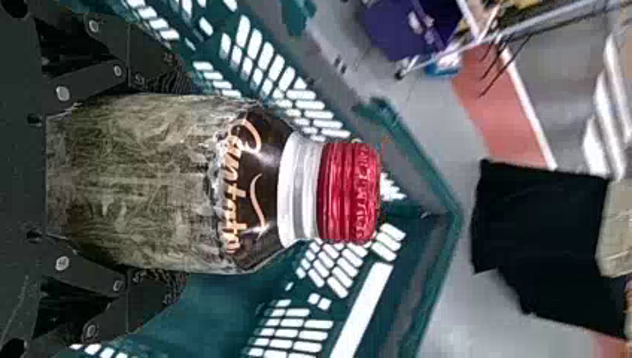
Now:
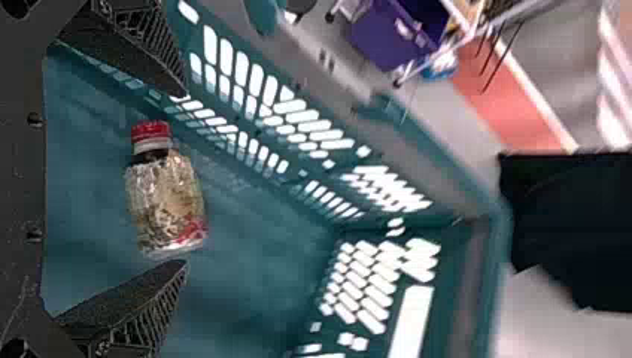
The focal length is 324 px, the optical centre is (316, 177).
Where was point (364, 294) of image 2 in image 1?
[335, 264]
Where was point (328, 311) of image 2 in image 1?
[302, 274]
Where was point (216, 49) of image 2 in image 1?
[247, 36]
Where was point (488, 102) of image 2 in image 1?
[482, 107]
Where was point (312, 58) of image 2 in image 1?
[329, 61]
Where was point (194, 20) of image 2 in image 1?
[232, 8]
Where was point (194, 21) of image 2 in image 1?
[232, 9]
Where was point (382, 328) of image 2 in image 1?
[346, 294]
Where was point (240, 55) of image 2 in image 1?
[267, 45]
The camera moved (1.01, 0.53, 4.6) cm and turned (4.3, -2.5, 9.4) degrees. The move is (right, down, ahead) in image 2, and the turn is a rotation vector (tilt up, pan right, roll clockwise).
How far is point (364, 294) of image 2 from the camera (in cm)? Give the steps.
Same point in image 1: (335, 264)
Lens distortion: small
Corrected for the turn = (335, 264) rotated by (-4.3, 2.5, -9.4) degrees = (366, 285)
Shift in y = 285 - 294 = -9 px, too small to triangulate
Depth by eye ≈ 36.8 cm
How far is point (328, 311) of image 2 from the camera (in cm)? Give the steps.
Same point in image 1: (302, 274)
Lens distortion: small
Corrected for the turn = (302, 274) rotated by (-4.3, 2.5, -9.4) degrees = (334, 301)
Shift in y = 301 - 311 = -10 px
Pixels from centre = 301 - 177 = 124 px
Depth = (focal length × move down - pixels from centre × move ahead) / shift = (324 × 0.53 - 124 × 4.6) / (-10) = (171.72 - 570.4) / (-10) = -398.68 / (-10) = 39.9 cm
